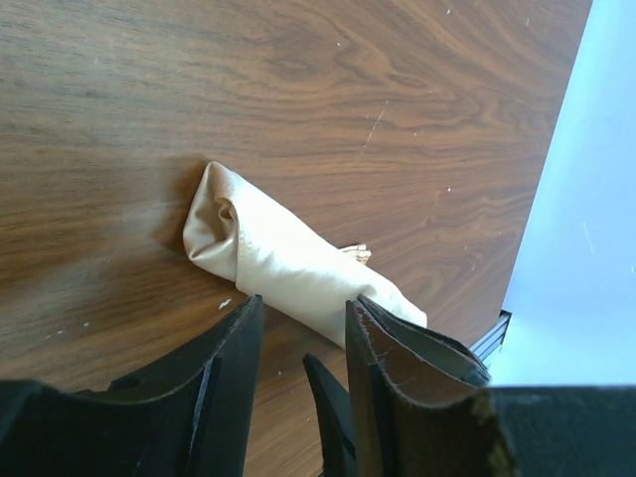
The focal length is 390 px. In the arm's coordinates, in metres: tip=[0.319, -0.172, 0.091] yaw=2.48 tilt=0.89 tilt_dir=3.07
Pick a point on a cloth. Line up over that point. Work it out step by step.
Cloth: pixel (241, 236)
Going straight down, the gripper lands at: (210, 255)
Gap right in the picture ≈ 0.014 m
Gap up in the picture ≈ 0.008 m
Picture right, in the arm's axes = (cos(yaw), sin(yaw)) = (cos(2.48), sin(2.48)) = (-0.789, 0.614)
Picture up, in the arm's axes = (-sin(yaw), cos(yaw)) = (-0.614, -0.789)
Move = gap right × picture right + gap up × picture up = 0.014 × (-0.789, 0.614) + 0.008 × (-0.614, -0.789) = (-0.016, 0.002) m
Goal = tip + move = (0.319, -0.172) + (-0.016, 0.002) = (0.303, -0.170) m
Length of the move = √((-0.016)² + 0.002²) = 0.016 m
Already lined up (within 0.02 m)? 0.016 < 0.02, so yes
